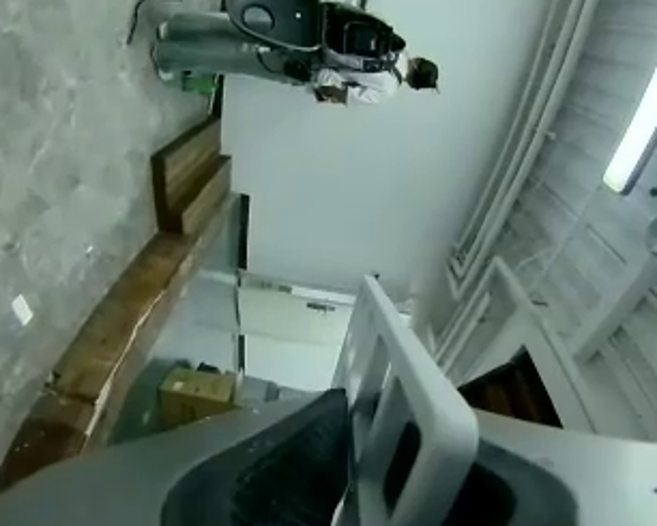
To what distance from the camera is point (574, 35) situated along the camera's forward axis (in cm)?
165.6

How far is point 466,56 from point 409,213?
60.18 inches

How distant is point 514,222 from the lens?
2.873 meters

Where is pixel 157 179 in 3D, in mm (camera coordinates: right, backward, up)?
(-1048, -1833, 497)

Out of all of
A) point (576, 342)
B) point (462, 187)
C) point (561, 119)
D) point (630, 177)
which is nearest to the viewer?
point (630, 177)

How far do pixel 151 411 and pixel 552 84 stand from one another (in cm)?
350.1

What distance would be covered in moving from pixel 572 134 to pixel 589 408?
6.817ft

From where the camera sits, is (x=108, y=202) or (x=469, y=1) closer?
(x=108, y=202)

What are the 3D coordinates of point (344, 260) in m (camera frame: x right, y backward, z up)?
(0.174, -3.501, 0.022)

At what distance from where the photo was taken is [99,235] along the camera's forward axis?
1.426 m

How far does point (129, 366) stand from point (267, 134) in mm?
2106

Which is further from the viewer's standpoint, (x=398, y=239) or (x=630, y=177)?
(x=398, y=239)

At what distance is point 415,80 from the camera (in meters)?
1.690

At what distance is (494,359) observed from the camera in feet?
8.281

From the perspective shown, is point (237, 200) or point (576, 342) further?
point (237, 200)

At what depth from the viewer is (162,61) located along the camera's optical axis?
151.6 cm

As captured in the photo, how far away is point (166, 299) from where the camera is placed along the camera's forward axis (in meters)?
1.710

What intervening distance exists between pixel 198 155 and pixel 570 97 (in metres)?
3.061

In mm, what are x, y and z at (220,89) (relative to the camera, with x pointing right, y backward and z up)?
(-918, -2416, 1425)

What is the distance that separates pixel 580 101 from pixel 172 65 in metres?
2.970

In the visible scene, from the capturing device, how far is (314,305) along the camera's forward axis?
3768 mm

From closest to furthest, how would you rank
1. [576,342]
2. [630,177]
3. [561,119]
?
[630,177], [576,342], [561,119]

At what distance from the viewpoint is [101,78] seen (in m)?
1.131
